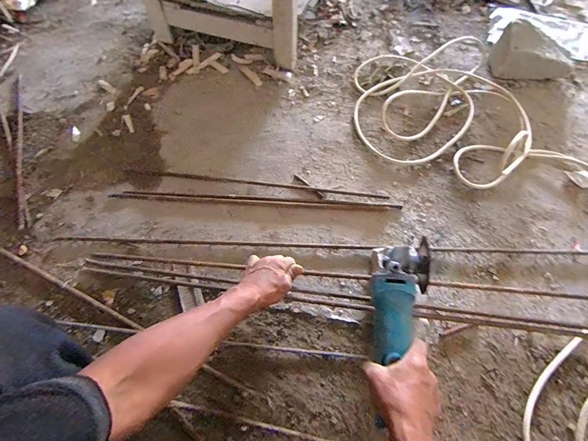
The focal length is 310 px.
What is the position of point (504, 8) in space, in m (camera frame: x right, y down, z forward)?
(0.679, -0.684, 1.007)

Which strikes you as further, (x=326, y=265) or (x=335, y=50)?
(x=335, y=50)

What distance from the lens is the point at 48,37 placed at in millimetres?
1058

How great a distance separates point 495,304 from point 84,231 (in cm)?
89.1

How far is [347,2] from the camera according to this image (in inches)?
41.50

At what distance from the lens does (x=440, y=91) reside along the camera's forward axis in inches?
34.24

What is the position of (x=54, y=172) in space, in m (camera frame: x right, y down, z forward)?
(-0.612, -0.124, 0.799)

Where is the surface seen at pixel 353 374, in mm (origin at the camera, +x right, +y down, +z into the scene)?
(108, 278, 566)

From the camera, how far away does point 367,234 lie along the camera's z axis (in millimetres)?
693

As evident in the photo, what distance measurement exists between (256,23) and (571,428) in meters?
1.113

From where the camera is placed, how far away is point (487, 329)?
0.599 meters

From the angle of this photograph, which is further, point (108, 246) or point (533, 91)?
point (533, 91)

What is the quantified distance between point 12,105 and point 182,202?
63.2 cm

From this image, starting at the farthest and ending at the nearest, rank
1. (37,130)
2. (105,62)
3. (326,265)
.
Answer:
(105,62), (37,130), (326,265)

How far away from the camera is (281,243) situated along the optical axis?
681 millimetres

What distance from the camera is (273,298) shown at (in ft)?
1.759

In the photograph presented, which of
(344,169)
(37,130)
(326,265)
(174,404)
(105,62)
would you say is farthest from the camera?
(105,62)

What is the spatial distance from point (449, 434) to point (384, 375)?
238mm

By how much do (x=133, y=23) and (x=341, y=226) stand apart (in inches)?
38.84

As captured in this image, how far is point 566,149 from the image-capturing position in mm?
781

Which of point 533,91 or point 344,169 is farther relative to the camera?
point 533,91

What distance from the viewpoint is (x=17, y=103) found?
2.940 ft

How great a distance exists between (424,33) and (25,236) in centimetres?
123.2
